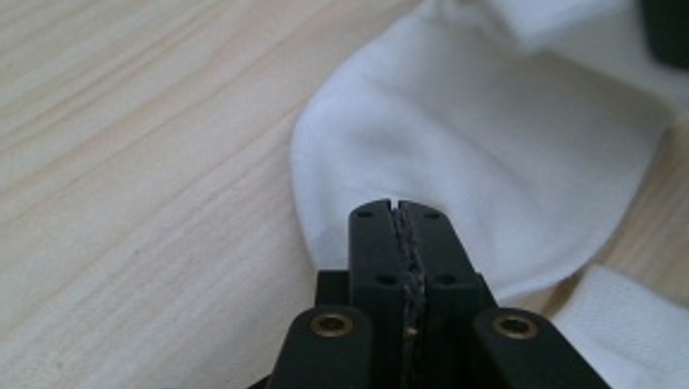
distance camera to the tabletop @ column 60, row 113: 13.7 cm
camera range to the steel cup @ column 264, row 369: Not found
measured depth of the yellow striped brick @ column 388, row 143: Yellow striped brick not found
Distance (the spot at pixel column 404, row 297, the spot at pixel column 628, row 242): 8.2 cm
